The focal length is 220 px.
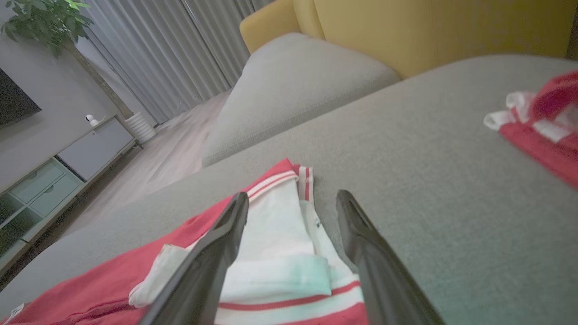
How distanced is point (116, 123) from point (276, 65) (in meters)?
2.492

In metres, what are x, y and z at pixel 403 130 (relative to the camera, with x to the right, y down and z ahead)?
(0.120, -0.054, 0.235)

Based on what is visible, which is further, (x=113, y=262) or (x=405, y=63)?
(x=405, y=63)

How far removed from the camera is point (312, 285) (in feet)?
0.436

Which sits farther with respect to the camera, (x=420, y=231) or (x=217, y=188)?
(x=217, y=188)

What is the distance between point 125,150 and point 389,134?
3035mm

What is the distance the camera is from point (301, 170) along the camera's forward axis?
0.214m

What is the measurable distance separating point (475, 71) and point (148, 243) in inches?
18.11

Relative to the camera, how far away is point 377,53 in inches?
24.23

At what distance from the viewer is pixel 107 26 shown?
2.866m

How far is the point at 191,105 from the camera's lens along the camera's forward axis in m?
3.576

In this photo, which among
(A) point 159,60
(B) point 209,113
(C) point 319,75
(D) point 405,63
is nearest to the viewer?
(D) point 405,63

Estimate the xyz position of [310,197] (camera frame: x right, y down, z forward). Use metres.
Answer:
(0.019, 0.014, 0.198)

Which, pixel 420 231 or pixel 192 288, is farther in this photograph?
pixel 420 231

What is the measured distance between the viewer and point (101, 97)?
106.73 inches

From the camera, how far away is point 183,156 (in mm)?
1812

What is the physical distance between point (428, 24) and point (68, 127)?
10.278 feet

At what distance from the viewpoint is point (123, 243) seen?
0.297m

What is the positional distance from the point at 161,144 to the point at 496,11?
110.42 inches

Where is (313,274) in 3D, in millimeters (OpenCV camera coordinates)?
(15, 58, 136)

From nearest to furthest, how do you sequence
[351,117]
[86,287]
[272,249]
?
[272,249] → [86,287] → [351,117]

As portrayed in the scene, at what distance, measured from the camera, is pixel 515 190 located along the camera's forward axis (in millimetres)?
141

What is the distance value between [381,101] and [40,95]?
318.9cm
